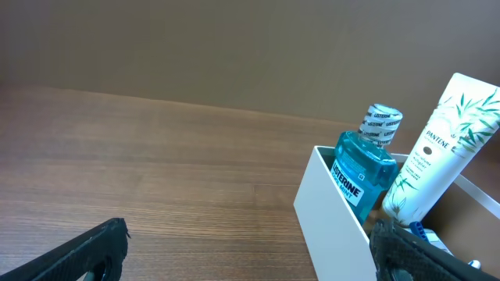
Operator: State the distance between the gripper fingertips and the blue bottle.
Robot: 7.6 in
